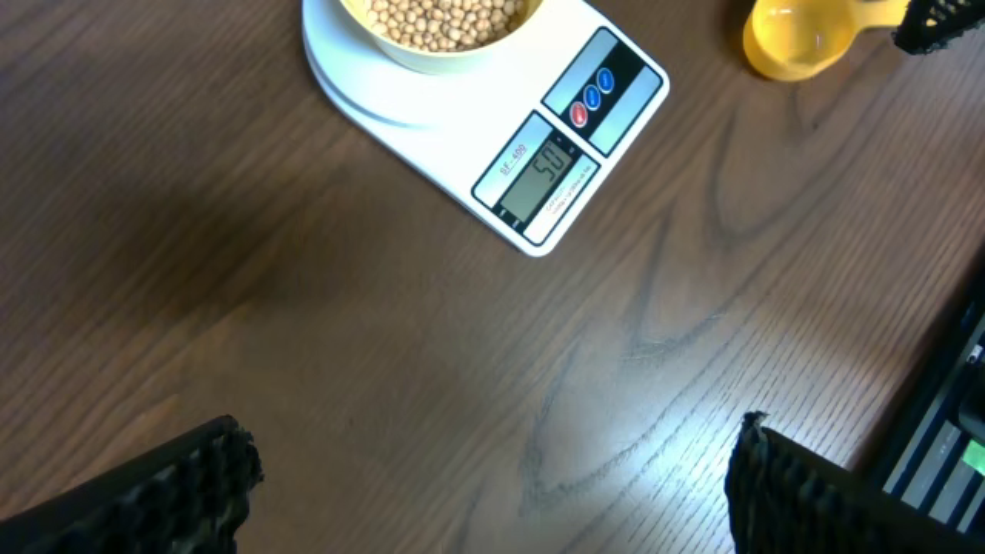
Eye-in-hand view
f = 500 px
- the scale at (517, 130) approach depth from the fingertips: 245 millimetres
- the yellow scoop or the bowl at (428, 62) closer to end-of-arm tool: the bowl
- lateral correction for the scale: right: 13 millimetres
- the scale vertical alignment error from the gripper's centerline, hand camera: up: 18 millimetres
